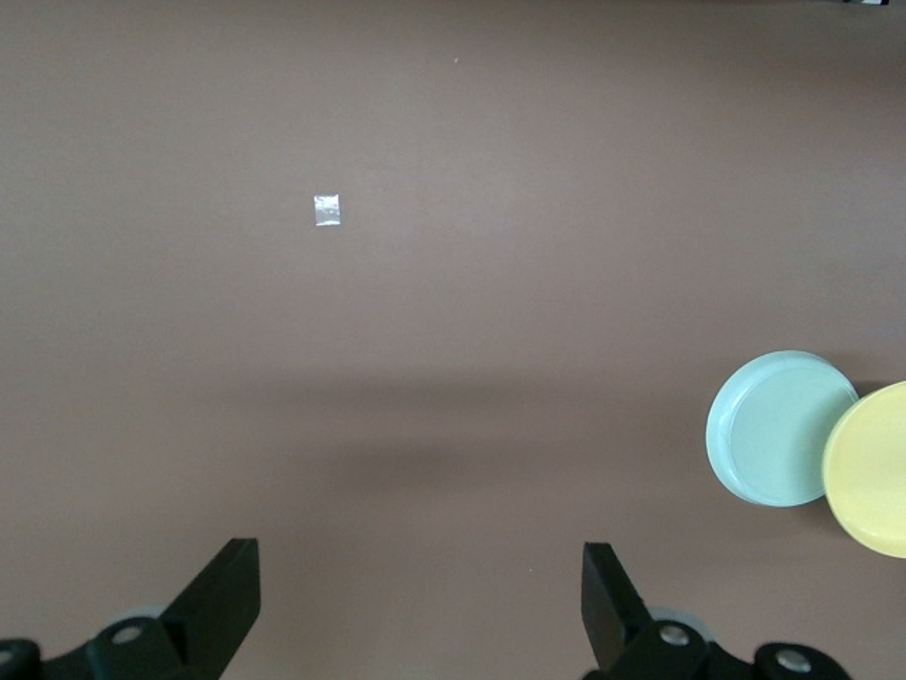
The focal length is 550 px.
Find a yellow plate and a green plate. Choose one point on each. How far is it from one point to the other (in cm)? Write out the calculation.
Yellow plate: pixel (871, 468), depth ~ 55.5 cm
Green plate: pixel (772, 429), depth ~ 58.7 cm
Difference across the image ~ 9.1 cm
Depth difference = 58.7 - 55.5 = 3.2 cm
Straight-line distance = sqrt(difference across the image**2 + depth difference**2) = sqrt(9.1**2 + 3.2**2) = 9.6 cm
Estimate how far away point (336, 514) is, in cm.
59.1
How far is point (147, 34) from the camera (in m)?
0.517
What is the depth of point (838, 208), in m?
0.580
